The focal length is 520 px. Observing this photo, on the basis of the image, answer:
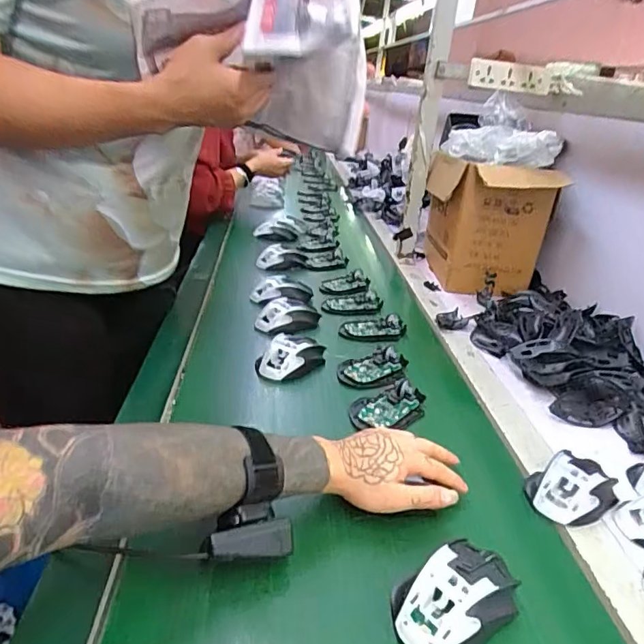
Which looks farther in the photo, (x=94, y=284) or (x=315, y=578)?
(x=94, y=284)

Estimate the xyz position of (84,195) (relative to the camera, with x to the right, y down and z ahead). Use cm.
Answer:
(-27.0, -14.4, 61.4)

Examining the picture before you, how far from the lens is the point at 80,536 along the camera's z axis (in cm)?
33.6

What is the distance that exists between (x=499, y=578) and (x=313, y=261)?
856 mm

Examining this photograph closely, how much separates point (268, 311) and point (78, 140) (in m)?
0.397

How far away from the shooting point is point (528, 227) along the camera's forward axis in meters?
1.034

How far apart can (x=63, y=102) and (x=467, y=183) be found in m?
0.739

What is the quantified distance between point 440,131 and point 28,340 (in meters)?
0.983

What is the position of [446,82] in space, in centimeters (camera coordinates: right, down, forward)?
(26.6, -51.0, 112.5)

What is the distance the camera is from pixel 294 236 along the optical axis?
131.7cm

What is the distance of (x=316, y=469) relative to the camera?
17.96 inches

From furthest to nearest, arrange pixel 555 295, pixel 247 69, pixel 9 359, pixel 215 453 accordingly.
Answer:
1. pixel 555 295
2. pixel 9 359
3. pixel 247 69
4. pixel 215 453

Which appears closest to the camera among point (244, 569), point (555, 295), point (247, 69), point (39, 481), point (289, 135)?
point (39, 481)

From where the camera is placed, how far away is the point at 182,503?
36.7 centimetres

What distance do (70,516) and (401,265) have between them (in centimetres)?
103.5

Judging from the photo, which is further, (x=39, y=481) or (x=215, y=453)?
(x=215, y=453)

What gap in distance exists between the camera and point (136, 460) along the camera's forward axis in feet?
1.134

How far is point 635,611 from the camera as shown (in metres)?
0.422

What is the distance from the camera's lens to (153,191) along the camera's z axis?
667 mm

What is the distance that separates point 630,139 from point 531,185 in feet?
0.554

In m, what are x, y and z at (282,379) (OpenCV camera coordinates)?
(-0.053, 0.079, 0.712)

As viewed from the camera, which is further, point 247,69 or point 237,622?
point 247,69

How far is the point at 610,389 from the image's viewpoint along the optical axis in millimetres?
710
